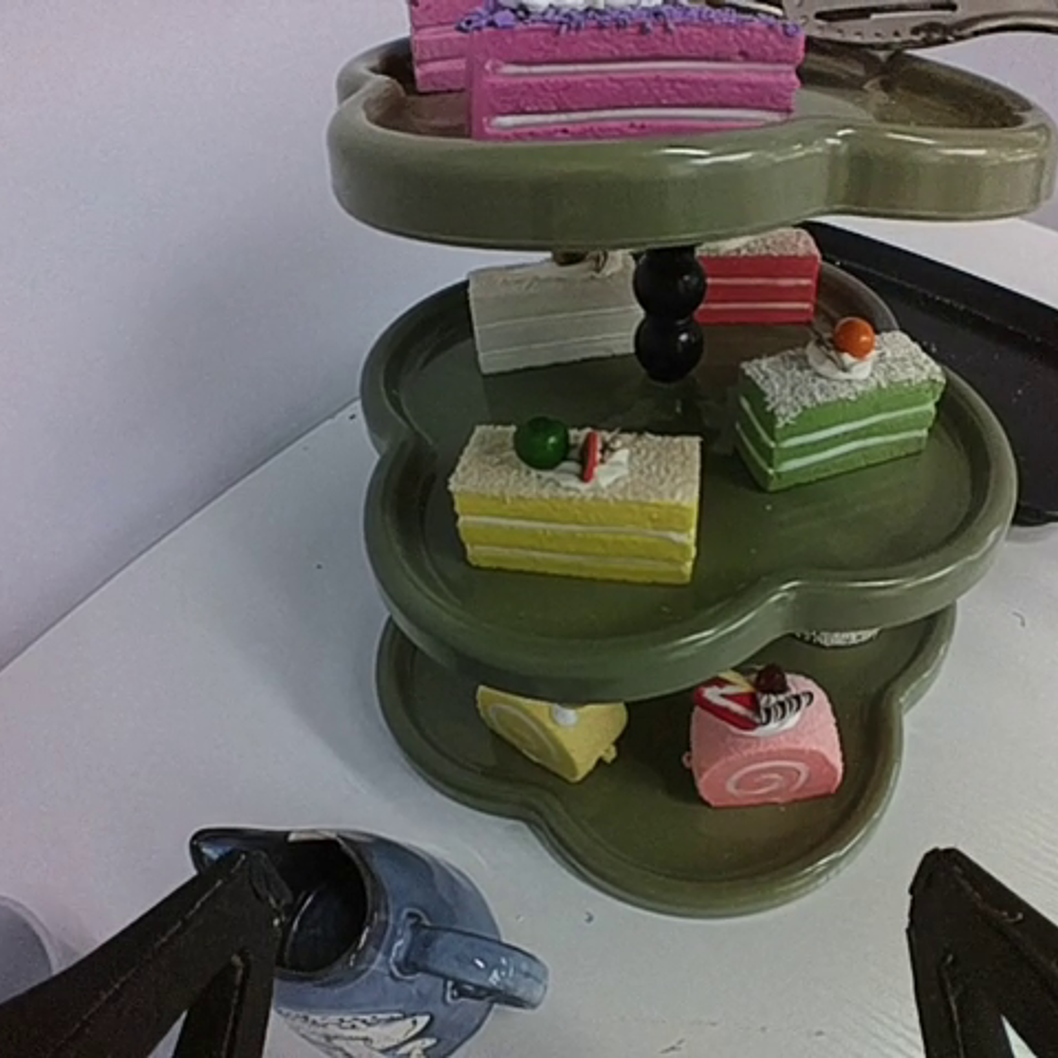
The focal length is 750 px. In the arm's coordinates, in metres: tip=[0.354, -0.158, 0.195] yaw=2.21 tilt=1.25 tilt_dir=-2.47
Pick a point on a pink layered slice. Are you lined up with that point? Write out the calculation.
Pink layered slice: at (598, 82)
Where the gripper would land if it went straight down: (656, 1047)
Offset right in the picture: about 0.009 m (measured in the arm's xy plane; from this camera angle, the point appears left of the landing spot)
Offset up in the picture: about 0.126 m
Picture right, in the arm's axes = (cos(yaw), sin(yaw)) = (cos(2.21), sin(2.21)) = (-0.597, 0.803)
Picture up, in the arm's axes = (-sin(yaw), cos(yaw)) = (-0.803, -0.597)
Move = offset right * picture right + offset up * picture up = 0.009 * (-0.597, 0.803) + 0.126 * (-0.803, -0.597) = (-0.107, -0.068) m
Target = tip + move = (0.354, -0.158) + (-0.107, -0.068) = (0.247, -0.226) m
Distance to move = sqrt((-0.107)^2 + (-0.068)^2) = 0.127 m
Lined up (within 0.02 m)? 0.127 >= 0.02, so no
